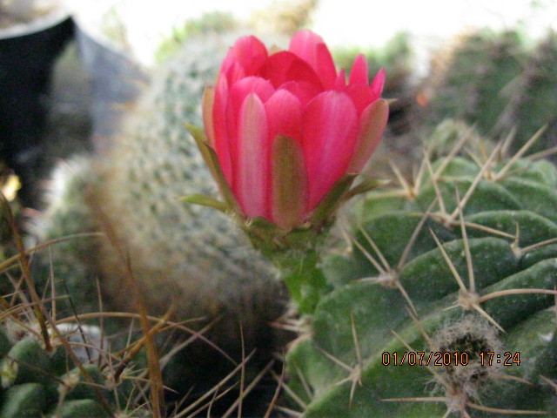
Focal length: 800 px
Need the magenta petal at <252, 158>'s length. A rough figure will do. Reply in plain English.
It measures roughly 3 cm.

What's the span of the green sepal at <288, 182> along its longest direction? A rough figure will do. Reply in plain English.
Somewhere around 2 cm.

